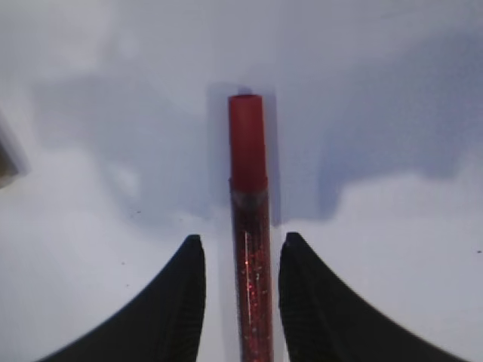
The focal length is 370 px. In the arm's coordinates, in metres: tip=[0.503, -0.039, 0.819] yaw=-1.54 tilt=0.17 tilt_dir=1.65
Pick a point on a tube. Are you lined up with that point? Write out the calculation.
Tube: pixel (248, 151)
Spot straight below the gripper: (245, 219)
Gap right in the picture ≈ 0.000 m
Gap up in the picture ≈ 0.025 m
Picture right, in the arm's axes = (cos(yaw), sin(yaw)) = (cos(-1.54), sin(-1.54)) = (0.031, -1.000)
Picture up, in the arm's axes = (-sin(yaw), cos(yaw)) = (1.000, 0.031)
Move = gap right · picture right + gap up · picture up = 0.000 · (0.031, -1.000) + 0.025 · (1.000, 0.031) = (0.025, 0.001) m
Goal = tip + move = (0.503, -0.039) + (0.025, 0.001) = (0.528, -0.038) m
Distance to move = √(0.025² + 0.001²) = 0.025 m
Lined up (within 0.02 m)? 0.025 ≥ 0.02, so no
